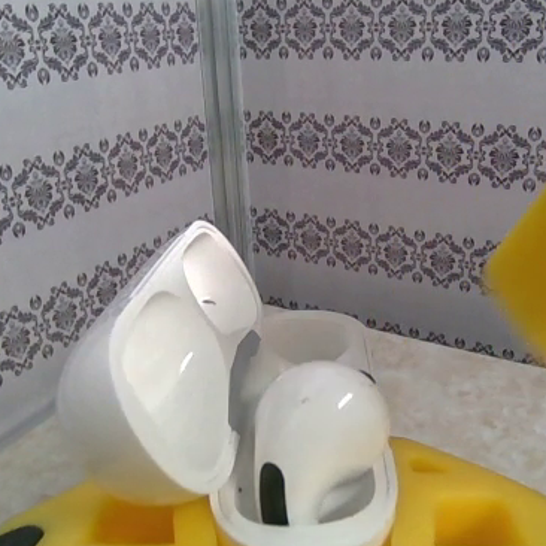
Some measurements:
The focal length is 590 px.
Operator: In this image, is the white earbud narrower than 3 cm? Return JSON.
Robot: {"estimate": true}
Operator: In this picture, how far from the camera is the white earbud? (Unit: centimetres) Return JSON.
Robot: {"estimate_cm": 6.4}
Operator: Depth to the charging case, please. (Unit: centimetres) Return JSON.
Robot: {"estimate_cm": 6.1}
